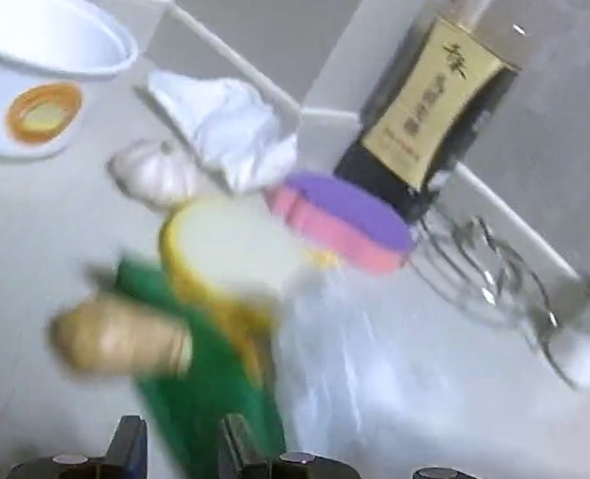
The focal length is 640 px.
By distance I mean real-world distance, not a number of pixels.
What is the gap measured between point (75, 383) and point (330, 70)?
1.131ft

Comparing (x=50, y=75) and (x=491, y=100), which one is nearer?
(x=50, y=75)

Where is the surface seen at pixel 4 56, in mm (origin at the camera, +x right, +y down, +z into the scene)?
(-145, -97, 298)

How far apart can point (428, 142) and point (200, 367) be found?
33.0 cm

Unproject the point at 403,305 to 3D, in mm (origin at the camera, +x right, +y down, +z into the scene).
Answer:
(82, 48, 478)

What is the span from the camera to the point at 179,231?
0.373 meters

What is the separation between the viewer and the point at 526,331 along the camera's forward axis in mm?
564

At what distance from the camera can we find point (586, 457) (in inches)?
18.05

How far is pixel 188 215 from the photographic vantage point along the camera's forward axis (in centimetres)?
39.1

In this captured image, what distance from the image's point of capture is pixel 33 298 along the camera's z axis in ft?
0.944

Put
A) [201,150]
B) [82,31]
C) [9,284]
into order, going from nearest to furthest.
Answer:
1. [9,284]
2. [82,31]
3. [201,150]

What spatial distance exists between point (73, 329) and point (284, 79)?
334mm

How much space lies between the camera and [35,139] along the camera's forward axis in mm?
351

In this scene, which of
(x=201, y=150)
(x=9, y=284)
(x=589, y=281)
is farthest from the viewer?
(x=589, y=281)

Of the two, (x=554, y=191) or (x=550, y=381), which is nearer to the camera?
(x=550, y=381)

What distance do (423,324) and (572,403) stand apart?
0.172 meters

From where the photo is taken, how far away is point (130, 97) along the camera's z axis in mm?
508

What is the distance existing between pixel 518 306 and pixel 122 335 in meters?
0.431

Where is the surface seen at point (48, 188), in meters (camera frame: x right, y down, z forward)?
(-0.144, -0.031, 0.359)

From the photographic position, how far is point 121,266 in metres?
0.330

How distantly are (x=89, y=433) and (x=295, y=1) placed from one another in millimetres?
396

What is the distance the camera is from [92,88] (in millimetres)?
355

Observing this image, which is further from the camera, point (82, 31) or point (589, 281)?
point (589, 281)
